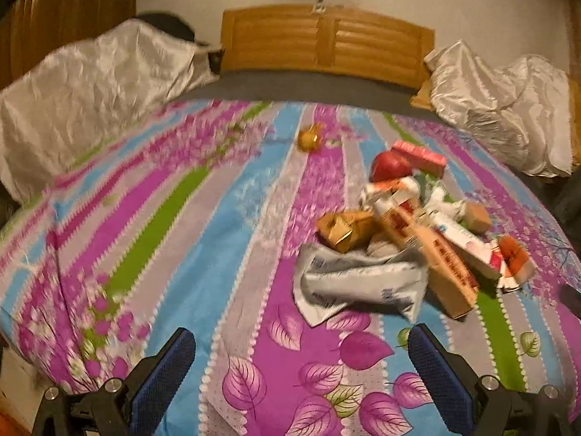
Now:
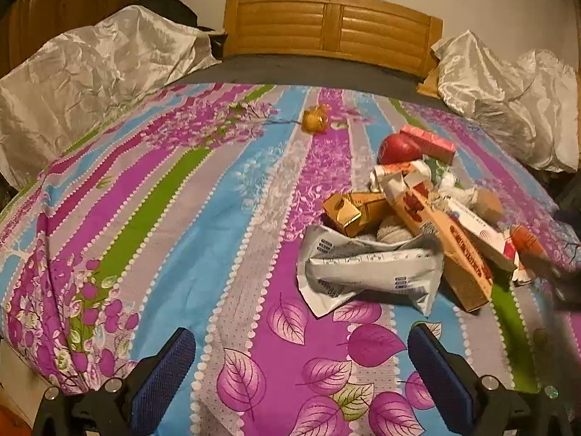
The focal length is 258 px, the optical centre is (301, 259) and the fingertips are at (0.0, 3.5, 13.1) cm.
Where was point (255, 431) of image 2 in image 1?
[256, 428]
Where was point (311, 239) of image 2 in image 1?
[305, 256]
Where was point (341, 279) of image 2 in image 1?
[333, 292]
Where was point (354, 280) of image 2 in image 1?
[345, 292]
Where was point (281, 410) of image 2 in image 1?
[280, 409]
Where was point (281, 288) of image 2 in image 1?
[279, 300]
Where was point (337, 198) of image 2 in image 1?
[330, 216]
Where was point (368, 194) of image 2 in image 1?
[359, 212]
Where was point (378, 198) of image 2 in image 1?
[367, 216]
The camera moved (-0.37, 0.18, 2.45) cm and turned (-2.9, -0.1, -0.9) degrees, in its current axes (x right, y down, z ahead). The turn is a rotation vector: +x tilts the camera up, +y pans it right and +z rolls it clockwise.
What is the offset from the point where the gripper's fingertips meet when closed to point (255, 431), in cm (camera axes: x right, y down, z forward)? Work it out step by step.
In image 1: (256, 428)
Lens distortion: significant, but it mostly cancels in the depth
With the camera's turn undone = (256, 428) rotated by (2.9, 0.1, 0.9) degrees = (255, 409)
Disparity in y = 409 - 431 = -22 px
Pixels from centre = 409 - 259 = 150 px
Depth = (focal length · move down - pixels from centre · move ahead) / disparity = (258 · 0.18 - 150 · 2.45) / (-22) = (46.44 - 367.5) / (-22) = -321.06 / (-22) = 14.6 cm
Right of the camera ≈ -3.2 cm
Down from the camera ≈ 11.7 cm
Offset = (right, down, depth) - fingertips = (-3.2, 11.7, 14.6) - (0.0, 3.5, 13.1) = (-3.2, 8.2, 1.5) cm
Between the fingers? no
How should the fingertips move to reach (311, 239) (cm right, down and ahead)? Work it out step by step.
In image 1: (305, 256)
Lens distortion: small
With the camera's turn undone = (305, 256) rotated by (2.9, 0.1, 0.9) degrees = (306, 243)
Disparity in x = 306 - 311 = -5 px, too small to triangulate
Depth by eye ≈ 21.7 cm
Right of the camera = (x - centre x) · depth / focal length = (311 - 301) · 21.7 / 258 = 0.8 cm
Down from the camera = (y - centre y) · depth / focal length = (239 - 259) · 21.7 / 258 = -1.7 cm
Offset = (right, down, depth) - fingertips = (0.8, -1.7, 21.7) - (0.0, 3.5, 13.1) = (0.8, -5.2, 8.6) cm
Between the fingers? no
